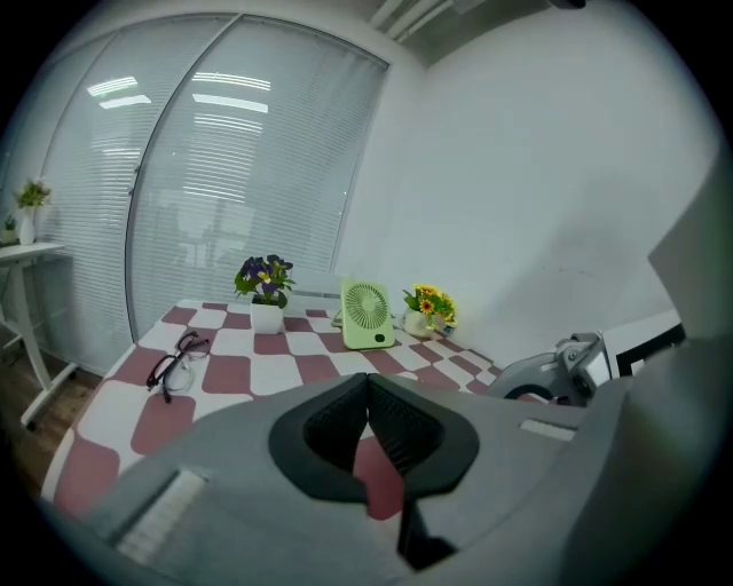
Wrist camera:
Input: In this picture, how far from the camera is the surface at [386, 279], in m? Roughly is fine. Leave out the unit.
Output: 0.92
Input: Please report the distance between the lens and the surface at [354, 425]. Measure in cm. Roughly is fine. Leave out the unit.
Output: 8
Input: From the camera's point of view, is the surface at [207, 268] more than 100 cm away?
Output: nope
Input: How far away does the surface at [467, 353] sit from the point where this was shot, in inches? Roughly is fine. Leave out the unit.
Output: 18
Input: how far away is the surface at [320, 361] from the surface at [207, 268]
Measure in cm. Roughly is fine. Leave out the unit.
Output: 75
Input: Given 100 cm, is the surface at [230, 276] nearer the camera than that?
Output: yep
